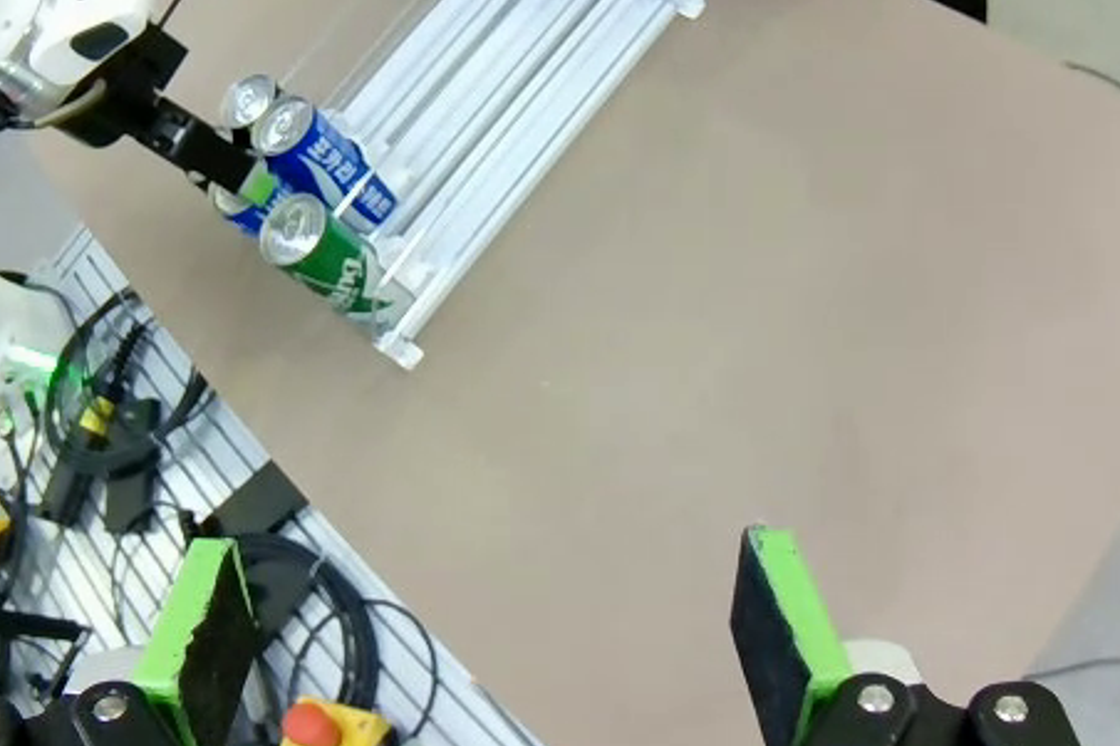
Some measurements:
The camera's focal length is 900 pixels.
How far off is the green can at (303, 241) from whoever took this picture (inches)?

22.6

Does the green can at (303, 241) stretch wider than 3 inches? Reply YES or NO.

NO

